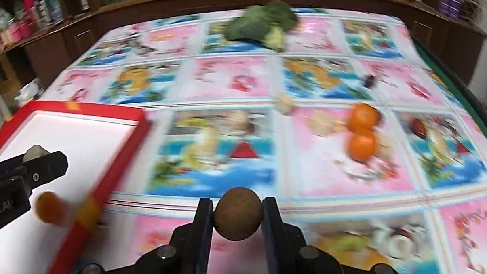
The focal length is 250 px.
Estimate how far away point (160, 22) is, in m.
0.53
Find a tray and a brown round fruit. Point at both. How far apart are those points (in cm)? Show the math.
Tray: at (117, 156), depth ≈ 21.7 cm
Brown round fruit: at (238, 219), depth ≈ 10.9 cm
Offset across the image ≈ 11.5 cm
Depth offset = 21.7 − 10.9 = 10.8 cm
Straight-line distance = √(offset across the image² + depth offset²) = √(11.5² + 10.8²) = 15.8 cm
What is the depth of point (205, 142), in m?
0.26
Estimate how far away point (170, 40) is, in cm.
47.3
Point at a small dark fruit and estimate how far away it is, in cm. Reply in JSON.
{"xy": [370, 81], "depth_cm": 30.6}
